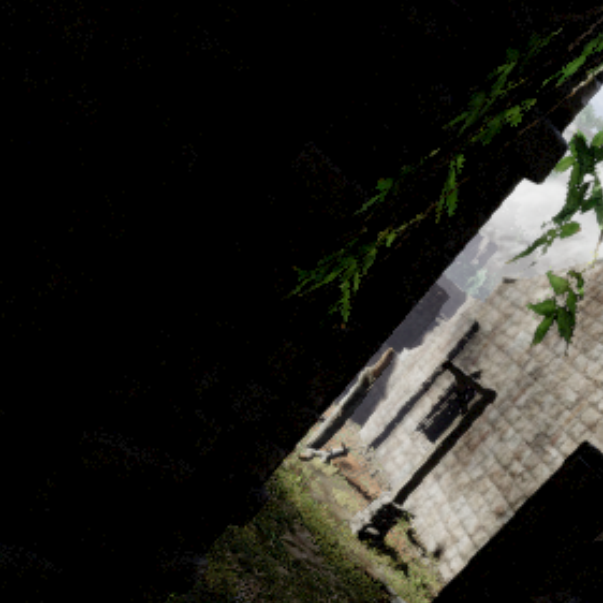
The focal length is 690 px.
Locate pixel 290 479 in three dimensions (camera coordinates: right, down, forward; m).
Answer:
(-0.21, 4.22, 15.61)

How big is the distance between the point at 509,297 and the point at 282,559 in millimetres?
14027

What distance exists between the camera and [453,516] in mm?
18688

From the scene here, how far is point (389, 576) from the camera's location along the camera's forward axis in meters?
14.9

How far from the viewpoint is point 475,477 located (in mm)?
18995

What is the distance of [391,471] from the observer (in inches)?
897

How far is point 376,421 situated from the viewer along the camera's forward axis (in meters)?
25.0

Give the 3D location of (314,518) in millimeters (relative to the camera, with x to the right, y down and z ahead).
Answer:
(318, 4964, 15022)

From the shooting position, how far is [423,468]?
51.8 feet

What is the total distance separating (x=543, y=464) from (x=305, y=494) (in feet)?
20.6

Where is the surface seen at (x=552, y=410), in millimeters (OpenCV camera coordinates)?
(6899, 3078, 18052)

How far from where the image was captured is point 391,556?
16100 mm

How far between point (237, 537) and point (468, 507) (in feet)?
28.4

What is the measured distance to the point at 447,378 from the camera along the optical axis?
2346cm

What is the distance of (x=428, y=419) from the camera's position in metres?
23.2
